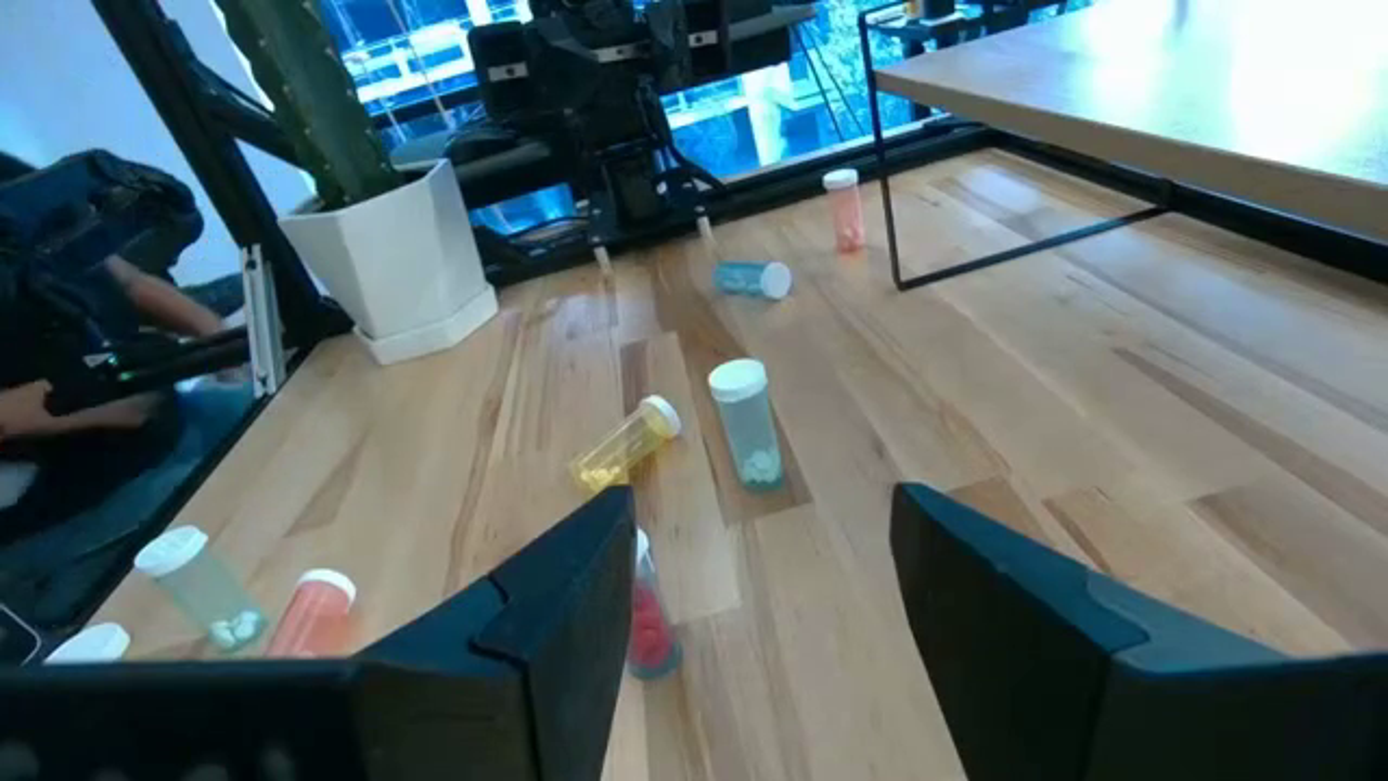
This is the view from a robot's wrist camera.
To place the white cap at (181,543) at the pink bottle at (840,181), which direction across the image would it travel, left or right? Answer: right
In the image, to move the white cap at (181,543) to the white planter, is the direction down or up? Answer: up
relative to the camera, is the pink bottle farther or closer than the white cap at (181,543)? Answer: farther
